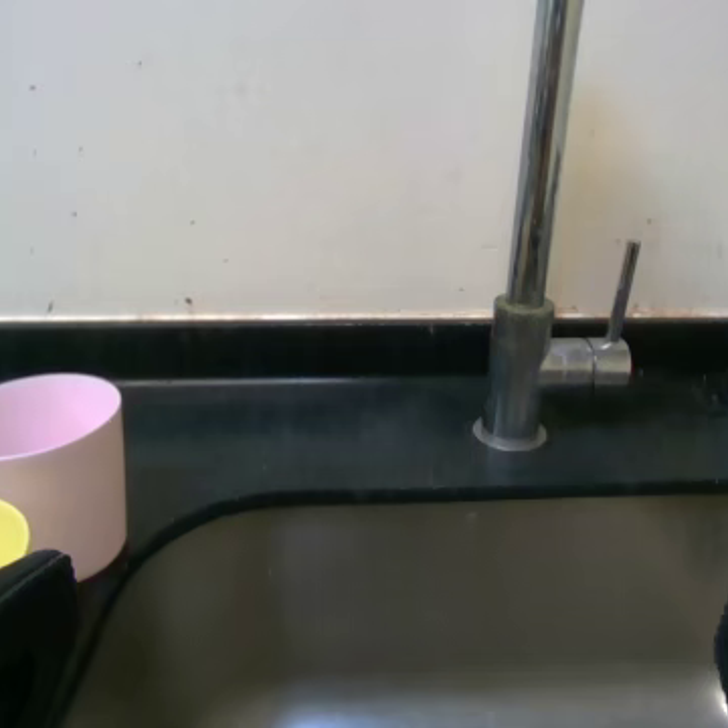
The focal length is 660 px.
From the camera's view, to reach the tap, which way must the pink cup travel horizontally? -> Right
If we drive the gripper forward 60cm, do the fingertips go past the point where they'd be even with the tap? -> Yep
